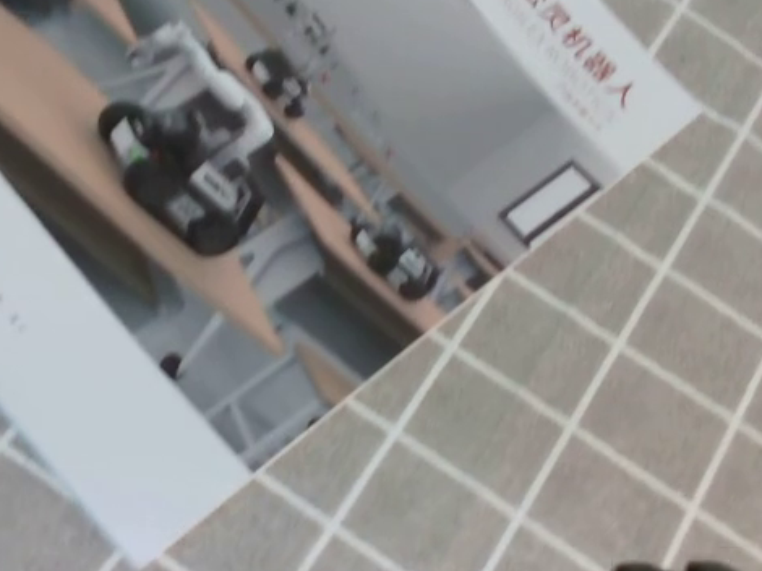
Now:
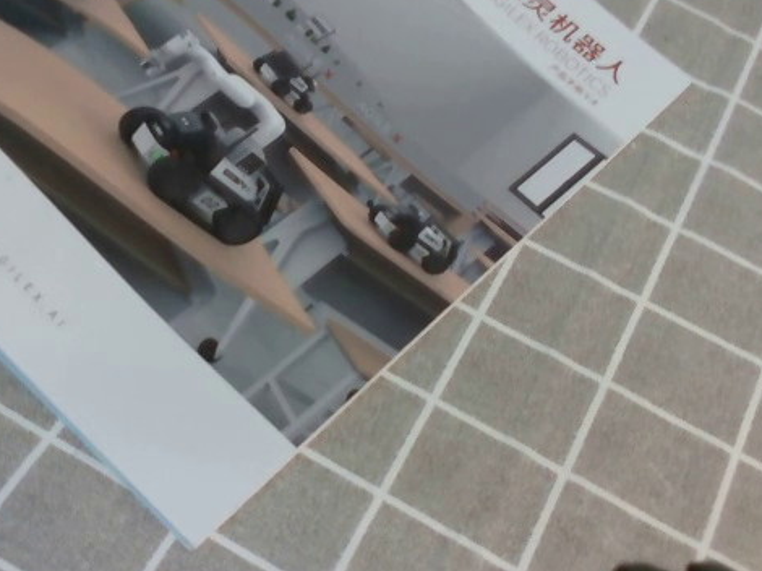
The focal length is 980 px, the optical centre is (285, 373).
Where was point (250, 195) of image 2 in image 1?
[229, 204]
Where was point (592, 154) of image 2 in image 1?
[588, 184]
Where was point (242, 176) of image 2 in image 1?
[223, 182]
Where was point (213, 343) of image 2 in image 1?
[176, 358]
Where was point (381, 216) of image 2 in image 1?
[363, 235]
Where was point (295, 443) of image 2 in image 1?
[252, 468]
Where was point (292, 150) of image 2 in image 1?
[278, 157]
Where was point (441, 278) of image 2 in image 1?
[418, 305]
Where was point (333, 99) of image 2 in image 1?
[326, 106]
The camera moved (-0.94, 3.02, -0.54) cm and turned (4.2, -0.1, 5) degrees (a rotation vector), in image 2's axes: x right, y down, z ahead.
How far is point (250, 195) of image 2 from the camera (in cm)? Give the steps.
Same point in image 1: (229, 204)
Lens distortion: small
With the camera's turn undone = (229, 204) rotated by (-4.2, 0.1, -5) degrees = (220, 282)
Disparity in y = 282 - 195 = 87 px
Pixels from centre = 282 - 373 = -91 px
Depth = (focal length * move down - pixels from centre * move ahead) / disparity = (980 * 3.02 - (-91) * (-0.54)) / 87 = (2959.6 - 49.14) / 87 = 2910.46 / 87 = 33.5 cm
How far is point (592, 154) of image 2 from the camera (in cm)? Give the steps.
Same point in image 1: (588, 184)
Lens distortion: small
With the camera's turn undone = (588, 184) rotated by (-4.2, 0.1, -5) degrees = (572, 232)
Disparity in y = 232 - 154 = 78 px
Pixels from centre = 232 - 373 = -141 px
Depth = (focal length * move down - pixels from centre * move ahead) / disparity = (980 * 3.02 - (-141) * (-0.54)) / 78 = (2959.6 - 76.14) / 78 = 2883.46 / 78 = 37.0 cm
